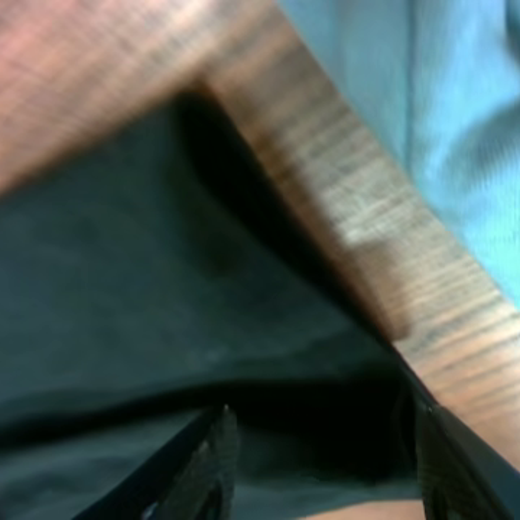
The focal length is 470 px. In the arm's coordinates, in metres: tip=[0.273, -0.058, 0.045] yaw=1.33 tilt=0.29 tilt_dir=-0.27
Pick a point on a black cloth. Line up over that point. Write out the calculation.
Black cloth: at (84, 318)
Where the gripper would land: (327, 260)
Offset right in the picture ~ -0.079 m
Offset up in the picture ~ -0.027 m
Picture right, in the arm's axes = (cos(yaw), sin(yaw)) = (cos(1.33), sin(1.33)) = (0.238, 0.971)
Picture up, in the arm's axes = (-sin(yaw), cos(yaw)) = (-0.971, 0.238)
Move = offset right * picture right + offset up * picture up = -0.079 * (0.238, 0.971) + (-0.027) * (-0.971, 0.238) = (0.007, -0.083) m
Goal = tip + move = (0.273, -0.058) + (0.007, -0.083) = (0.280, -0.141) m
Distance to move = sqrt(0.007**2 + (-0.083)**2) = 0.083 m
Lined up to begin with (within 0.02 m)? 0.083 >= 0.02, so no
